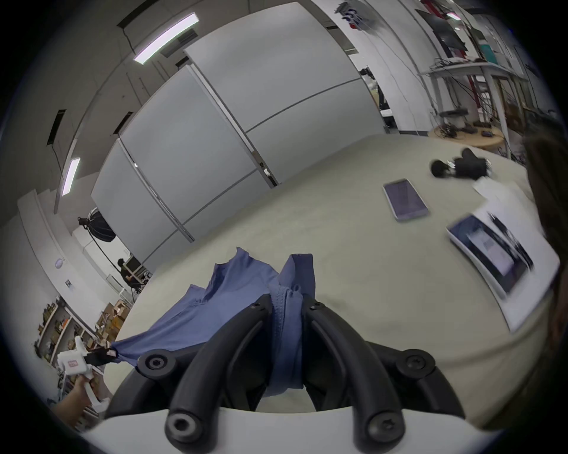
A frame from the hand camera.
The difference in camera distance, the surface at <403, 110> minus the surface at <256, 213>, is 0.599 m.
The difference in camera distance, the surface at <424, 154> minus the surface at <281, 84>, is -0.639 m.
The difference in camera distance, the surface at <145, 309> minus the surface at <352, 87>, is -0.411 m.
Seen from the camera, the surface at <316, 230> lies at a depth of 0.419 m.
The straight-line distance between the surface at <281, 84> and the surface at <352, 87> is 0.620 m.
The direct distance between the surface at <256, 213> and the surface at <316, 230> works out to 0.412 m.
